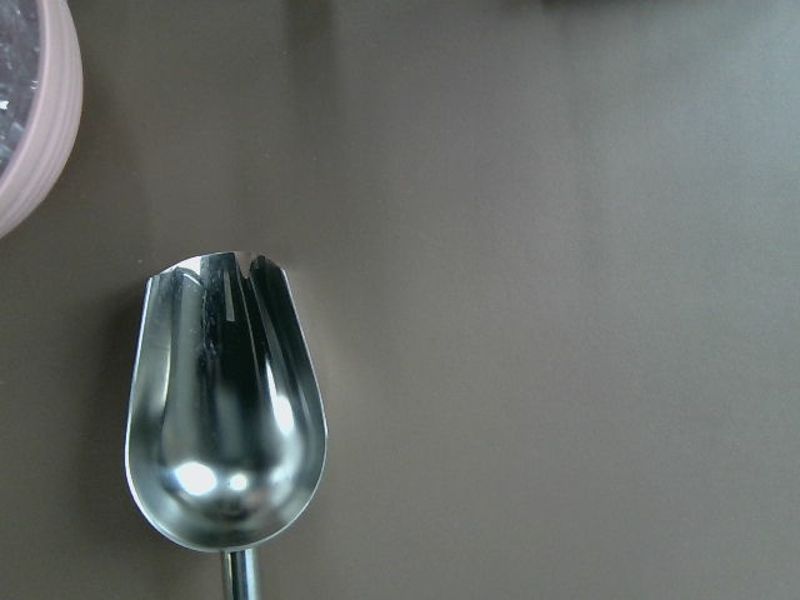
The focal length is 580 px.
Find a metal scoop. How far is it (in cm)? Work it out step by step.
Pixel: (226, 438)
Edges: (214, 550), (246, 254)
Span in the image = sqrt((246 - 214)^2 + (550 - 254)^2) = 298 px
Physical span ≈ 15.1 cm
Distance from the camera = focal length * physical span / span in the image = 580 * 15.1 / 298 = 29.4 cm
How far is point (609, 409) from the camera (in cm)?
33.2
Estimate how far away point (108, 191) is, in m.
0.311
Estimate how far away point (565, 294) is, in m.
0.328
